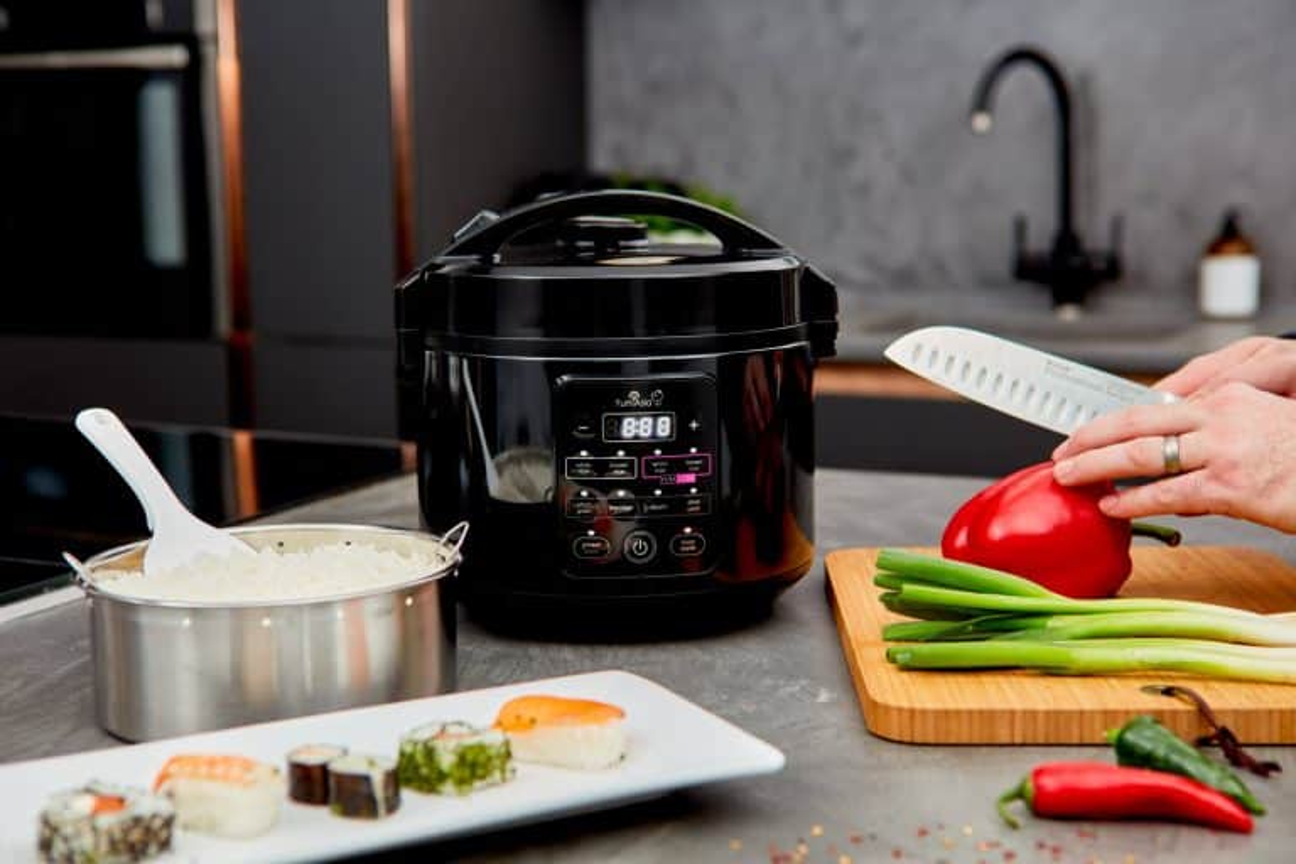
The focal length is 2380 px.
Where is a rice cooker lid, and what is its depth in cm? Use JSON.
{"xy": [613, 279], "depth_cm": 126.1}
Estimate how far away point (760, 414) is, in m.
1.303
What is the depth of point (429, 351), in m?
1.328
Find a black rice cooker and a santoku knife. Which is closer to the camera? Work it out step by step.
Black rice cooker: pixel (616, 407), depth ~ 127.0 cm
Santoku knife: pixel (1016, 378), depth ~ 142.2 cm
Depths: 127.0 < 142.2
Answer: black rice cooker
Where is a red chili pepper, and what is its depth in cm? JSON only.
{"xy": [1121, 797], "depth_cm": 106.6}
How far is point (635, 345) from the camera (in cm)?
126.8
